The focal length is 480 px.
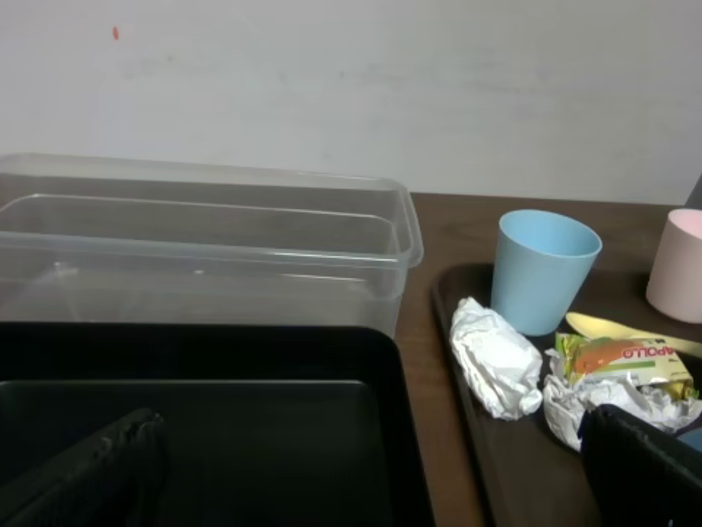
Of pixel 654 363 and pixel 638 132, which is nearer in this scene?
pixel 654 363

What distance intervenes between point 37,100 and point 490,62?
521mm

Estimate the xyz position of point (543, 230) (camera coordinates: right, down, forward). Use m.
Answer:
(0.159, -0.027, 0.384)

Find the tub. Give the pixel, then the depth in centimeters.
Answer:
[164, 251], 27.9 centimeters

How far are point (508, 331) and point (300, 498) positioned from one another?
0.179 metres

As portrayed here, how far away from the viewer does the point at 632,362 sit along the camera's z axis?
0.309m

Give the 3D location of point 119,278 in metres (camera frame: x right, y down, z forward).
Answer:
(-0.140, 0.009, 0.293)

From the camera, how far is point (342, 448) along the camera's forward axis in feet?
0.911

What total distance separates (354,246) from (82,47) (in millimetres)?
381

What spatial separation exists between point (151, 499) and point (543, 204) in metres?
0.618

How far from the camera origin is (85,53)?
527mm

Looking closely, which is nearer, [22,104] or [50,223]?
[50,223]

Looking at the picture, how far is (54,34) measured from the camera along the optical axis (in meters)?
0.516

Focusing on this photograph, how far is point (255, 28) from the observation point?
1.705 ft

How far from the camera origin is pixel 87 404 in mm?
292

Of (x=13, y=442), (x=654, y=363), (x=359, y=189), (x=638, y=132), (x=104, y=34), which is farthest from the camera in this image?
(x=638, y=132)

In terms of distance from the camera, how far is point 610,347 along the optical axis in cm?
32.2

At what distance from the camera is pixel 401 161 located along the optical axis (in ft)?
1.995
